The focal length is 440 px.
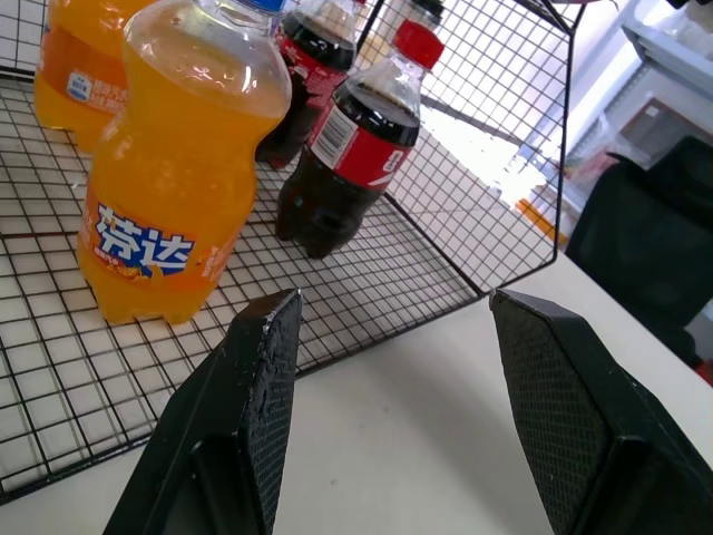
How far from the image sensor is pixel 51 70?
225 millimetres

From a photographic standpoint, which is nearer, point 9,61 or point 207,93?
point 207,93

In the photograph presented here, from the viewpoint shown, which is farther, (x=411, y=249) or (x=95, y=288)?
(x=411, y=249)

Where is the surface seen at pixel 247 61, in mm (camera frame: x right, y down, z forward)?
(-37, -70, 147)

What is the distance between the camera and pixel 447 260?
1.345 ft

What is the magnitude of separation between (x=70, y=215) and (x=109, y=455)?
13.0 centimetres

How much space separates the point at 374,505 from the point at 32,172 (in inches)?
9.46

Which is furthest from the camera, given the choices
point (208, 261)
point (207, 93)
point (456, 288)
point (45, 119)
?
point (456, 288)

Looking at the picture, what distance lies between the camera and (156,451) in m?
0.060

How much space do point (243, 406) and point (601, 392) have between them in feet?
0.170

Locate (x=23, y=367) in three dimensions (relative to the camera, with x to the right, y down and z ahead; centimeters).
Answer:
(-12.6, 3.7, 16.3)

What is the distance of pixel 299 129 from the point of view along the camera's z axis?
0.335m

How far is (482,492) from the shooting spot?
0.759 ft

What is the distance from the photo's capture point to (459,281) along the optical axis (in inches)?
15.61

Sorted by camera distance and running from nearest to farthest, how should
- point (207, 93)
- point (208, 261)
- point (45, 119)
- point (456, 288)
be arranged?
1. point (207, 93)
2. point (208, 261)
3. point (45, 119)
4. point (456, 288)

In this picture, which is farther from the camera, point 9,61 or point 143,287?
point 9,61

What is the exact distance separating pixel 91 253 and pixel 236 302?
0.083m

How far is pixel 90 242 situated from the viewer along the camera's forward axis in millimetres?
172

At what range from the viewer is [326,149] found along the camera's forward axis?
0.857ft

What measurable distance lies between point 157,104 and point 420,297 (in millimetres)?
243

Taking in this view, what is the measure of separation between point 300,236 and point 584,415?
0.244m

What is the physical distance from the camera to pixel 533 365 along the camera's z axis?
0.270 ft

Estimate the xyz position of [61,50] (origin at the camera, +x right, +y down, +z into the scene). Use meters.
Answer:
(-0.149, -0.111, 0.218)
